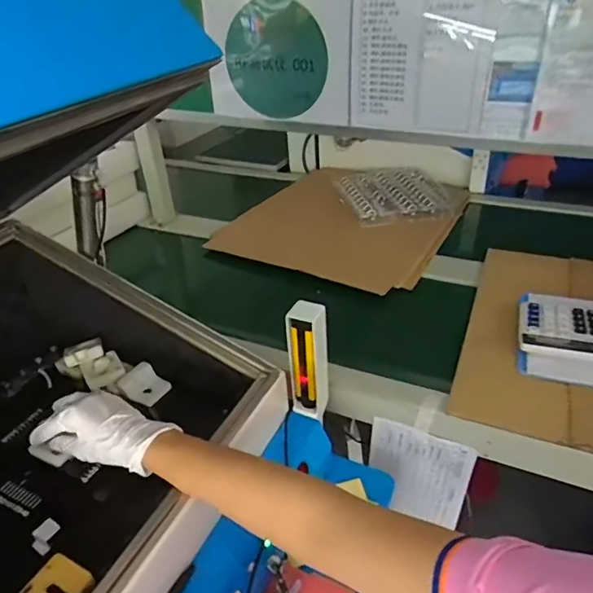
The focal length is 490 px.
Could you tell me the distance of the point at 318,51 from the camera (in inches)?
31.06

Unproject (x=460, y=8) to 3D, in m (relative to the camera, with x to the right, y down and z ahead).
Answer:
(0.223, -0.391, 0.669)

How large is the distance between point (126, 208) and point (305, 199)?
1.411 feet

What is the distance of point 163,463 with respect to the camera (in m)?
0.485

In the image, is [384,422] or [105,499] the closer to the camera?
[105,499]

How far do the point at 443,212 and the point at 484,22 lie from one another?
1.493ft

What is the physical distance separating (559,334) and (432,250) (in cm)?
30.5

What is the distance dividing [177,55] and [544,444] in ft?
1.929

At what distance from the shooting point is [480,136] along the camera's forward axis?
2.462 feet

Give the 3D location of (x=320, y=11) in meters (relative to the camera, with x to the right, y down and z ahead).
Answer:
(0.037, -0.435, 0.753)

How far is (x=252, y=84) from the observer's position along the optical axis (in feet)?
2.881

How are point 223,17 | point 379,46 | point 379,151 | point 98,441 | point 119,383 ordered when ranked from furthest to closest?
1. point 379,151
2. point 223,17
3. point 379,46
4. point 119,383
5. point 98,441

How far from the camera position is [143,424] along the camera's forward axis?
0.521 metres

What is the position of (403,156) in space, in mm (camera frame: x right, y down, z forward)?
(269, -351, 1236)

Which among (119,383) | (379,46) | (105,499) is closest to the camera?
(105,499)

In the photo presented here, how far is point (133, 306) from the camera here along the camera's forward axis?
64.8 cm

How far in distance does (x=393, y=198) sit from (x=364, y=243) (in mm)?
205

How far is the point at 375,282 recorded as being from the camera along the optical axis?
36.71 inches

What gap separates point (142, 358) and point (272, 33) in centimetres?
55.8

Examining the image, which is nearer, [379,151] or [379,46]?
[379,46]

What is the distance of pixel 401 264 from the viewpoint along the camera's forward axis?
36.77 inches

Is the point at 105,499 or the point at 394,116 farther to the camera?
the point at 394,116

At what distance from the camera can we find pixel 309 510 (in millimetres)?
390
